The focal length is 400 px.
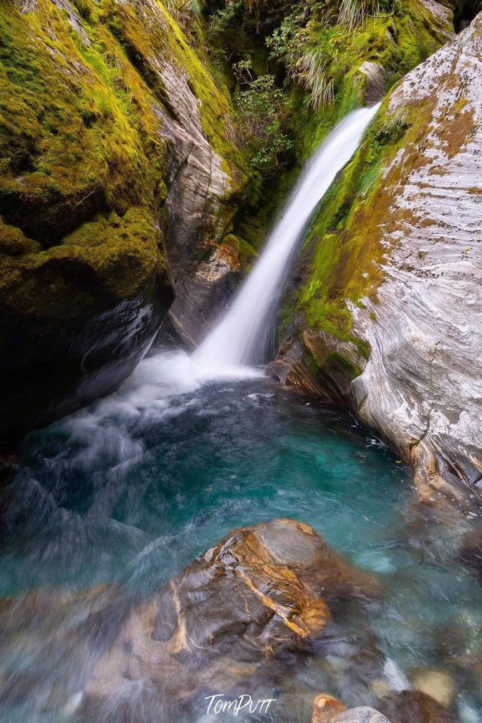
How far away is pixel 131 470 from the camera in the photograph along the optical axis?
15.7ft

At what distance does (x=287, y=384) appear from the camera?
6793 millimetres

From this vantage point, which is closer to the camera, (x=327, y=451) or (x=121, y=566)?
(x=121, y=566)

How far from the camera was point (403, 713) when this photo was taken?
7.03 feet

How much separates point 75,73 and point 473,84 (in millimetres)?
4776

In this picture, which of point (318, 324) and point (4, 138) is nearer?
point (4, 138)

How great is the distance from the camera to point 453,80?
5.42 meters

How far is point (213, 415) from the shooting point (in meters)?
6.13

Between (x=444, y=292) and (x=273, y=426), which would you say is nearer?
(x=444, y=292)

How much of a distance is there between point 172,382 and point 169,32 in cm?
663

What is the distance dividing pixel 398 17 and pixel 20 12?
9.47 m

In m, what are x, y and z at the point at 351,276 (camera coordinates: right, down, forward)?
(1.58, -1.21, 5.69)

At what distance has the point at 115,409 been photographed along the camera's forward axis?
6.04 m

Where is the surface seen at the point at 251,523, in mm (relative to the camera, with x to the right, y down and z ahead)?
(99, 1505, 3730)

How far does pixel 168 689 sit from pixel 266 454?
291 centimetres

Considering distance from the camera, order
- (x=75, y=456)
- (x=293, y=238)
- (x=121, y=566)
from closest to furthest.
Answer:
(x=121, y=566), (x=75, y=456), (x=293, y=238)

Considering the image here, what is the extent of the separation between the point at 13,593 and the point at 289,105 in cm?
1152

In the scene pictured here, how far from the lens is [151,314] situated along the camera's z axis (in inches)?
202

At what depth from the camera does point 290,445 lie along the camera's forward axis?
5203 mm

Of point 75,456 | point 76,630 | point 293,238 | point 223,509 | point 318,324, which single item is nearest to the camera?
point 76,630

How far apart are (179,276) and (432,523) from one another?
584cm

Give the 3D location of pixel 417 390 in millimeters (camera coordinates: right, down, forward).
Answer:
(1920, 315, 4355)

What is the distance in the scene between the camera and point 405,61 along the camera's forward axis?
8898 mm
